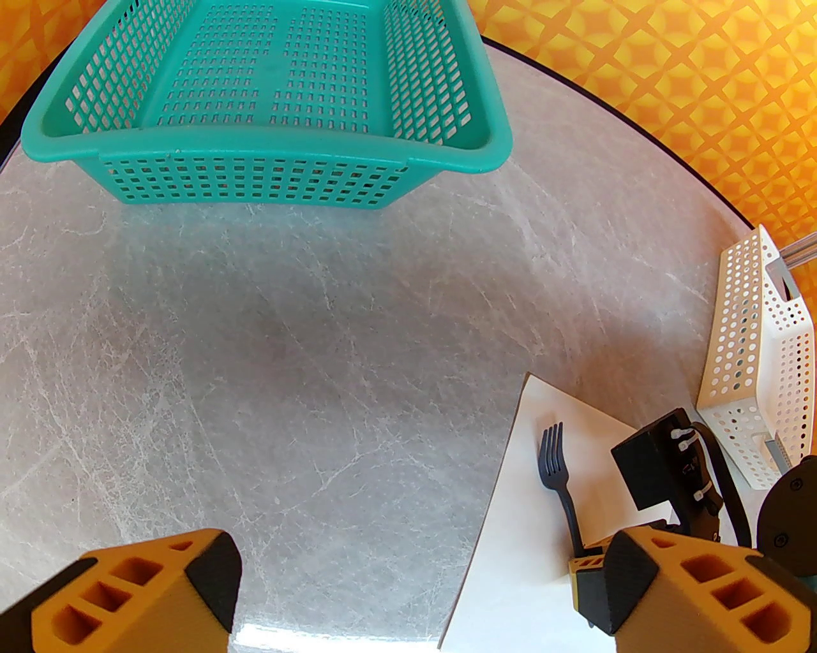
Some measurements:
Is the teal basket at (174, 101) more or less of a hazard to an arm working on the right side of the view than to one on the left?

less

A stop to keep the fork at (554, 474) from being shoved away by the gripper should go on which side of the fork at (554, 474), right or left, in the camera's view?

right

